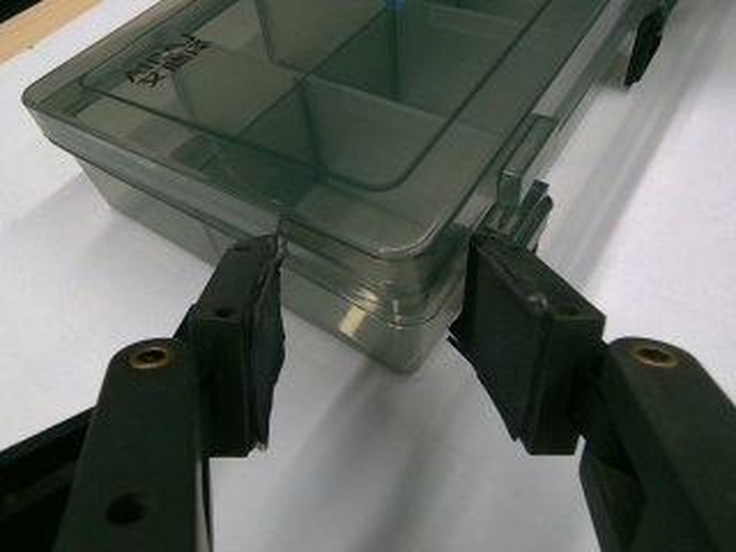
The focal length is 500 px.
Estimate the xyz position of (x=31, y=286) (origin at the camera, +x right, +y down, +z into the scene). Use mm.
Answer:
(-110, 3, 156)

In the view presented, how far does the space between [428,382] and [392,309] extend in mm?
45

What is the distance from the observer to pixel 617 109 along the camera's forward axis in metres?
0.184

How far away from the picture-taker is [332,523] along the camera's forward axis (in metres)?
0.109

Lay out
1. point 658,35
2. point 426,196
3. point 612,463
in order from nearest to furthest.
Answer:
1. point 612,463
2. point 426,196
3. point 658,35

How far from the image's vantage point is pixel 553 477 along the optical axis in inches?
4.43

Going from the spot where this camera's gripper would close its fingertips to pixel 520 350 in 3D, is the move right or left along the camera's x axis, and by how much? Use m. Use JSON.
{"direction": "right", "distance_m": 0.020}

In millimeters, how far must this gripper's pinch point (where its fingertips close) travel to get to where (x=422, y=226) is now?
29

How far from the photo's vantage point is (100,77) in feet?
0.453

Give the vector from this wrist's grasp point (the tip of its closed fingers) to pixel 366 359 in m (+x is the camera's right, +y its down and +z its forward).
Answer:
(-0.004, 0.020, 0.020)

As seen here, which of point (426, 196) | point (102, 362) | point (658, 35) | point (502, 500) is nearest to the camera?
point (426, 196)

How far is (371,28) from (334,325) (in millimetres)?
92

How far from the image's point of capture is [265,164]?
10.1 centimetres

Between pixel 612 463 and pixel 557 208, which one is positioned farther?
pixel 557 208

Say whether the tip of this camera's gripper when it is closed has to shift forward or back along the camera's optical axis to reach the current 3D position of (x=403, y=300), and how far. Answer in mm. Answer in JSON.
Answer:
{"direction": "back", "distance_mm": 26}

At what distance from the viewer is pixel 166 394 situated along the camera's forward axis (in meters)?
0.062

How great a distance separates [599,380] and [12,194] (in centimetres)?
20.8

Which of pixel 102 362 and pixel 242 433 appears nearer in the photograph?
pixel 242 433

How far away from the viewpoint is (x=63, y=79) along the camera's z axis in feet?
0.454

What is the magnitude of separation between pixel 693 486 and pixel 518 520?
0.214 ft

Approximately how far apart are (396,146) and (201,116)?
5.0 cm

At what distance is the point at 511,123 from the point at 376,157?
0.027 meters

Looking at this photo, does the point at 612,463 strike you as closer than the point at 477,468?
Yes

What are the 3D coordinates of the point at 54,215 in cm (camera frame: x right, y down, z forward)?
(-11.5, -2.2, 17.5)

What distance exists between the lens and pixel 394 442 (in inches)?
4.68

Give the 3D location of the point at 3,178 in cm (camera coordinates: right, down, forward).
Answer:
(-14.5, -3.9, 19.0)

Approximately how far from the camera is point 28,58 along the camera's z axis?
0.244 m
